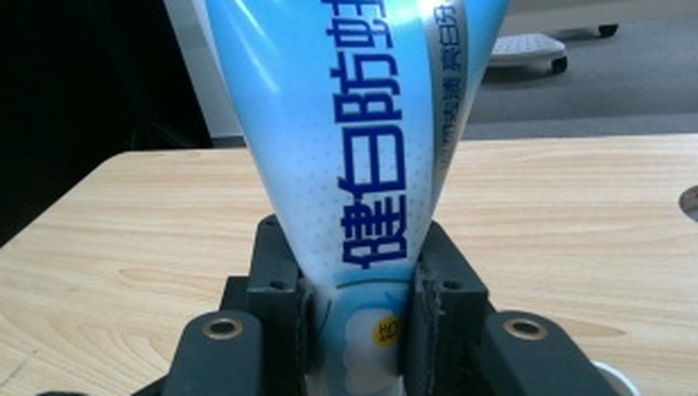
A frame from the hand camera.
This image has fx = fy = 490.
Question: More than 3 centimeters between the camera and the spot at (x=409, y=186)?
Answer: Yes

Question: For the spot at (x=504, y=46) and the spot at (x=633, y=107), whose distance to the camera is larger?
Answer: The spot at (x=504, y=46)

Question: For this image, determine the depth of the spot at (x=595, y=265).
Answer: 28.1 centimeters

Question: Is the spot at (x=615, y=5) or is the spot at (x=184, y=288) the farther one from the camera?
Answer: The spot at (x=615, y=5)

